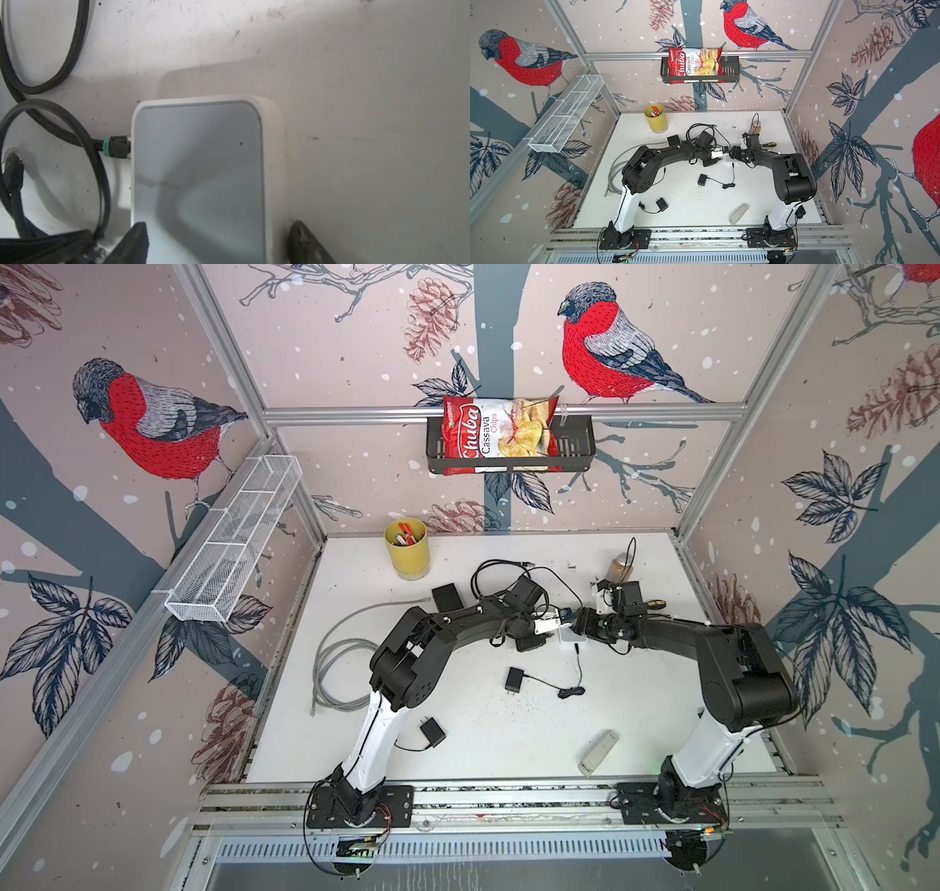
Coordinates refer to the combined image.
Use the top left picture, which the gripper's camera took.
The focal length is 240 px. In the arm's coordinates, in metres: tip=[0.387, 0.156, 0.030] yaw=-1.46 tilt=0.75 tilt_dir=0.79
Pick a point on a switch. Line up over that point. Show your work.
Switch: at (200, 169)
Going straight down, the gripper lands at: (217, 234)
Offset right in the picture ≈ -0.004 m
Offset up in the picture ≈ 0.024 m
Picture right, in the arm's axes = (cos(yaw), sin(yaw)) = (cos(-1.46), sin(-1.46)) = (0.111, -0.994)
Picture up, in the arm's axes = (-sin(yaw), cos(yaw)) = (0.994, 0.111)
Move = offset right × picture right + offset up × picture up = -0.004 × (0.111, -0.994) + 0.024 × (0.994, 0.111) = (0.023, 0.007) m
Target = tip + move = (0.387, 0.156) + (0.023, 0.007) = (0.410, 0.163) m
Distance to move = √(0.023² + 0.007²) = 0.024 m
Already lined up (within 0.02 m)? 0.024 ≥ 0.02, so no
